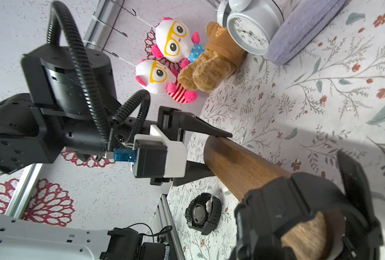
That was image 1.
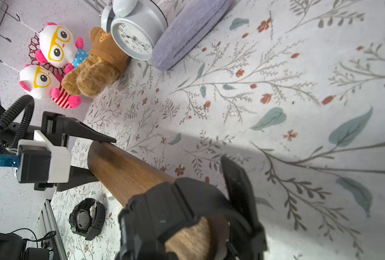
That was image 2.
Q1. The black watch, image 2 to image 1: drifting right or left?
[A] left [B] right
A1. B

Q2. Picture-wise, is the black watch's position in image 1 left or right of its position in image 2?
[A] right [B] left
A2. A

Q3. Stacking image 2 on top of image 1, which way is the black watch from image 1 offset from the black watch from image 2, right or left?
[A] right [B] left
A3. A

